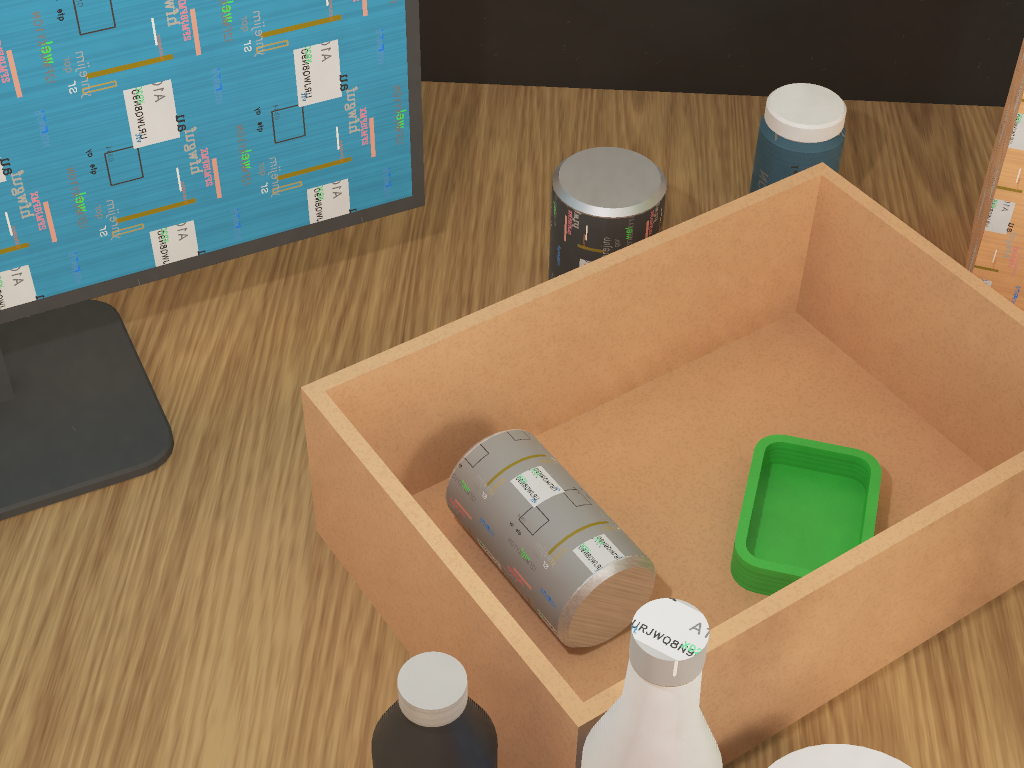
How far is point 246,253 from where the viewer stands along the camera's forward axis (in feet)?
3.274

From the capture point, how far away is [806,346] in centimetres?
105.9

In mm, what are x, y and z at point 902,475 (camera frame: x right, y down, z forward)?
(242, 57, 976)

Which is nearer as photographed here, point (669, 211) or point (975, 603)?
point (975, 603)

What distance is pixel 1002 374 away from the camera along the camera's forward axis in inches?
36.71

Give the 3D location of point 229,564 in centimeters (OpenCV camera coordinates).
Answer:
(-16.6, 10.6, 92.2)

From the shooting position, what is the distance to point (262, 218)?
985 mm

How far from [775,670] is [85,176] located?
0.476 m

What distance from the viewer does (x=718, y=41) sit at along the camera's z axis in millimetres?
1245

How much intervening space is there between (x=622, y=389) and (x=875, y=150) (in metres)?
0.349

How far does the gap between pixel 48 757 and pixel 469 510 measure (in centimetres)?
26.1

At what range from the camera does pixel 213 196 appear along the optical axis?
0.957m

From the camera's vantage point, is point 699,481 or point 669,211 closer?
point 699,481

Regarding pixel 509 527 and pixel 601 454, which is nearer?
pixel 509 527

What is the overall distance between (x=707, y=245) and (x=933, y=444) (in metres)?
0.192

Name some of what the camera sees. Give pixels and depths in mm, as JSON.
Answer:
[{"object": "tray", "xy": [802, 510], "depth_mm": 950}]

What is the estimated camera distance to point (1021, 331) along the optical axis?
0.905 m

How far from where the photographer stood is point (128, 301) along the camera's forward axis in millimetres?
1087
